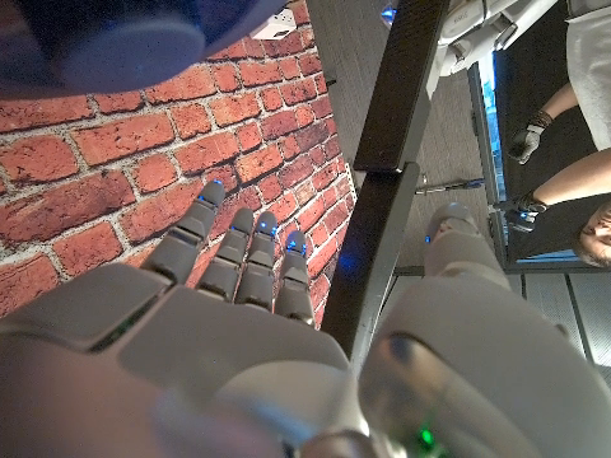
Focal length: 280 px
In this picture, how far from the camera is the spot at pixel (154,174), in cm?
51.3 centimetres
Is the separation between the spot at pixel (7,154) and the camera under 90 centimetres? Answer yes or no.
yes
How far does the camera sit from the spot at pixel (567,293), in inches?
64.9 inches
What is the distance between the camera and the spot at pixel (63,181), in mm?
400 millimetres
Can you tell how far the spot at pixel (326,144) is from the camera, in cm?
102.8 centimetres
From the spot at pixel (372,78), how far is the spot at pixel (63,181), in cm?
189.1 centimetres
